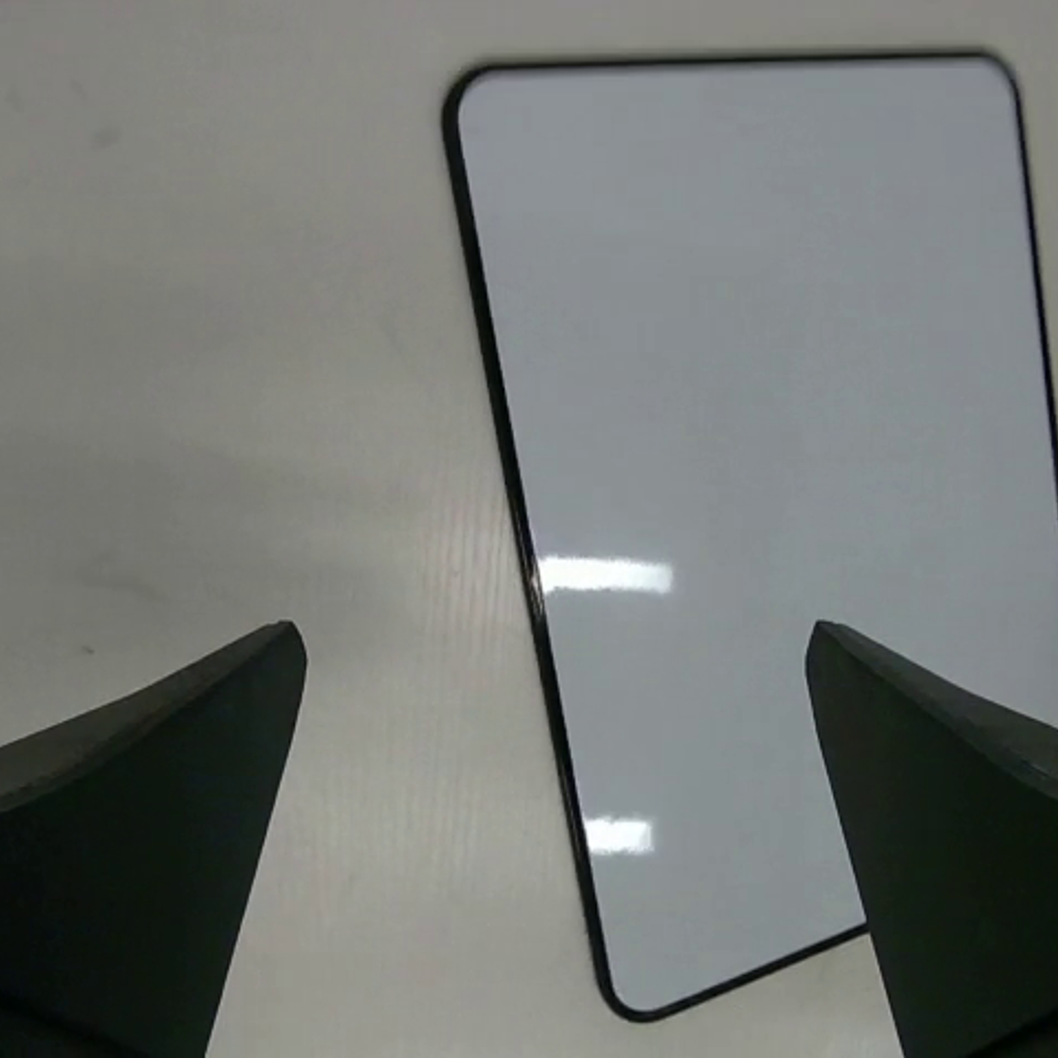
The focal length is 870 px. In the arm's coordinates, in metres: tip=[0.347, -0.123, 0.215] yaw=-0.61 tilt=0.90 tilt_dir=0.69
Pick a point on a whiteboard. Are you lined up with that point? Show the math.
Whiteboard: pixel (779, 441)
Going straight down, the gripper lands at: (397, 570)
Offset right in the image ≈ 0.172 m
Offset up in the image ≈ 0.054 m
Image right, in the arm's axes = (cos(yaw), sin(yaw)) = (cos(-0.61), sin(-0.61)) = (0.820, -0.573)
Image up, in the arm's axes = (-sin(yaw), cos(yaw)) = (0.573, 0.820)
Move = offset right · image right + offset up · image up = 0.172 · (0.820, -0.573) + 0.054 · (0.573, 0.820) = (0.172, -0.054) m
Goal = tip + move = (0.347, -0.123) + (0.172, -0.054) = (0.519, -0.177) m
Length of the move = √(0.172² + (-0.054)²) = 0.180 m
Lined up (within 0.02 m)? 0.180 ≥ 0.02, so no
